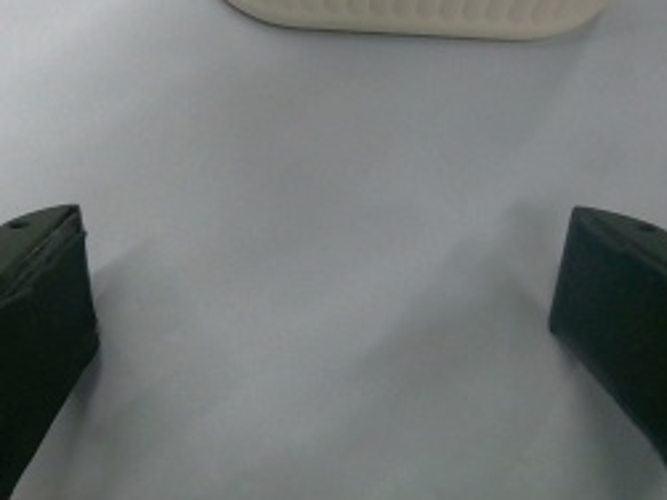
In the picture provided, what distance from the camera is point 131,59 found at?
123 millimetres

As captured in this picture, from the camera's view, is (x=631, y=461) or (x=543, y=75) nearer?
(x=631, y=461)

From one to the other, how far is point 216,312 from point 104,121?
0.048m

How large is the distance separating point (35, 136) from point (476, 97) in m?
0.093

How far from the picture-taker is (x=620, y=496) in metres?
0.096

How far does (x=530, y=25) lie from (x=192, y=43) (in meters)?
0.075

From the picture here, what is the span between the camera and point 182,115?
11.8cm

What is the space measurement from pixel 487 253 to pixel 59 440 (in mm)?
82

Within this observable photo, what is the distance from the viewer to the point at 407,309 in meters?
0.106

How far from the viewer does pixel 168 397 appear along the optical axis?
3.75 inches

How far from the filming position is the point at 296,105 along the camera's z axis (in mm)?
122

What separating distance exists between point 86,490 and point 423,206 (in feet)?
0.256

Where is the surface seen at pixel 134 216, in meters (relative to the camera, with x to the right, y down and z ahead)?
(-0.038, -0.006, 0.108)

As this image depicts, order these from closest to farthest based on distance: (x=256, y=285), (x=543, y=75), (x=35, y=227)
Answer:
(x=35, y=227) < (x=256, y=285) < (x=543, y=75)

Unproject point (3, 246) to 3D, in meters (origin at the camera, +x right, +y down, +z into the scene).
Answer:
(-0.044, -0.001, 0.074)

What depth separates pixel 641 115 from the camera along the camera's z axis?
0.423 ft

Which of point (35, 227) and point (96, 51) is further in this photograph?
point (96, 51)

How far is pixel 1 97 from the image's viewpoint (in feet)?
0.381

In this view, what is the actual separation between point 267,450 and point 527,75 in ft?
0.317

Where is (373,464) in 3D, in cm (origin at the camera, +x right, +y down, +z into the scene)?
(0.6, 3.5, 9.4)

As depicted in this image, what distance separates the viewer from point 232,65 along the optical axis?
12.5 centimetres

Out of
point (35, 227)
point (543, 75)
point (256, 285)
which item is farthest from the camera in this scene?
point (543, 75)

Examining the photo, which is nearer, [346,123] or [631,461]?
[631,461]
